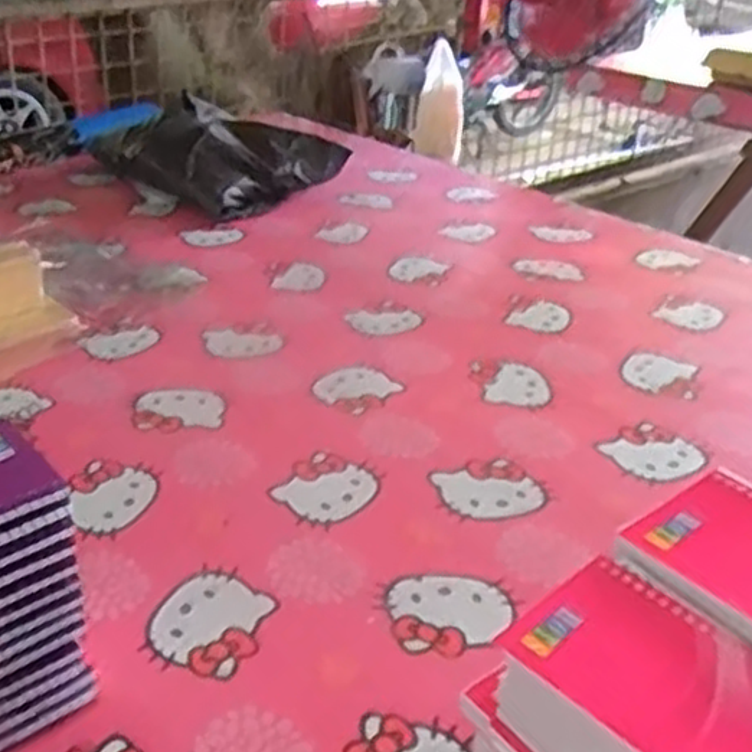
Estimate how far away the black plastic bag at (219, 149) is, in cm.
142.0
